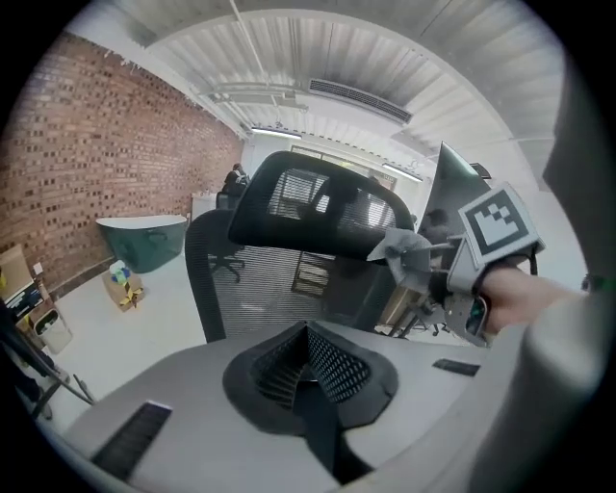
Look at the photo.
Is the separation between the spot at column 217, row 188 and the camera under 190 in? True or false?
True.

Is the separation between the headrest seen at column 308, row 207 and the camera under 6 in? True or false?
False.

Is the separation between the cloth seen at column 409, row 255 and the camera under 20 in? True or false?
True.

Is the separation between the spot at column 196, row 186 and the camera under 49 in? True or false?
False.

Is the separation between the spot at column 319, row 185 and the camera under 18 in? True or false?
True.

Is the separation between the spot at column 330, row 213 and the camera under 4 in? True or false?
False.

